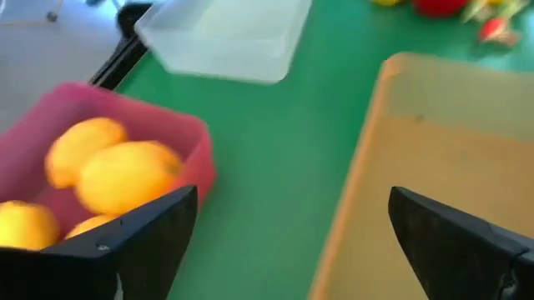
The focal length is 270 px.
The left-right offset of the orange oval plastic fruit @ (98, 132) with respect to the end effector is 175 millimetres to the left.
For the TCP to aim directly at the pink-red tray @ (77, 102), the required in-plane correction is 220 millimetres to the left and 6 millimetres up.
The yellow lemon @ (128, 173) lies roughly 165 millimetres from the fingertips.
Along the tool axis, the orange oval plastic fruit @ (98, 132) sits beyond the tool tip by 153 millimetres.
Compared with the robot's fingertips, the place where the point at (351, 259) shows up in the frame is lower.
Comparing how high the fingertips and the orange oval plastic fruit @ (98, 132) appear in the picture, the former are lower.
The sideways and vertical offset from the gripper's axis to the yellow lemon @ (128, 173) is 125 millimetres to the left and 36 millimetres down.
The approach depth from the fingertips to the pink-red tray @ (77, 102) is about 195 millimetres.
